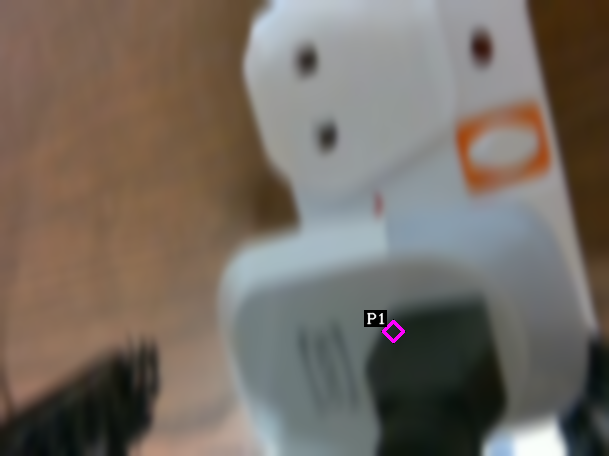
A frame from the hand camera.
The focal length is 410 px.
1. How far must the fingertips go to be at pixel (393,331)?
38 mm
